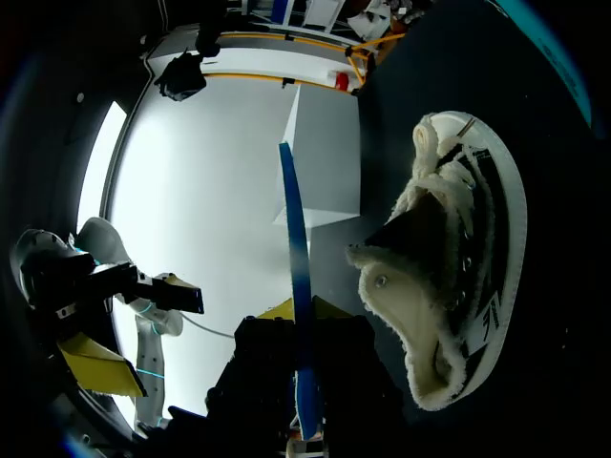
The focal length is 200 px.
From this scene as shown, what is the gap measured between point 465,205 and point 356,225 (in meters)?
0.305

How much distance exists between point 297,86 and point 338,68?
1.624 feet

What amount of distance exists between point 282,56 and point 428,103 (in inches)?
81.81

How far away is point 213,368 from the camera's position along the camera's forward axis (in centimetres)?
128.1

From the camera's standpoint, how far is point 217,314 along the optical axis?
1.393m

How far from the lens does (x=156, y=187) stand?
4.346 ft

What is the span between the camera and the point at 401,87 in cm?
23.9

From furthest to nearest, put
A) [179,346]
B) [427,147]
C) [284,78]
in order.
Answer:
[179,346] > [284,78] > [427,147]

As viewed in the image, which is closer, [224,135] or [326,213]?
[326,213]

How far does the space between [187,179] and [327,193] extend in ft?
4.834

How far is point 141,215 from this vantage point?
1.279 meters

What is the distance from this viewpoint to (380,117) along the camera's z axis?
1.018 ft

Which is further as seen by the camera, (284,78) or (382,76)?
(284,78)

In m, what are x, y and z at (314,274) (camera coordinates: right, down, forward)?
(0.025, 0.155, 0.650)

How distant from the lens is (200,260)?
4.564ft

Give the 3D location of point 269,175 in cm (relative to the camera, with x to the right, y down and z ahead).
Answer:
(-29.7, -41.6, 156.0)

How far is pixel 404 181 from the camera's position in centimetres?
25.1

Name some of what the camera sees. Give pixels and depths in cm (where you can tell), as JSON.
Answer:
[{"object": "thin blue strip", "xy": [294, 218]}, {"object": "shoe", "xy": [458, 278], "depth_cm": 7.3}]
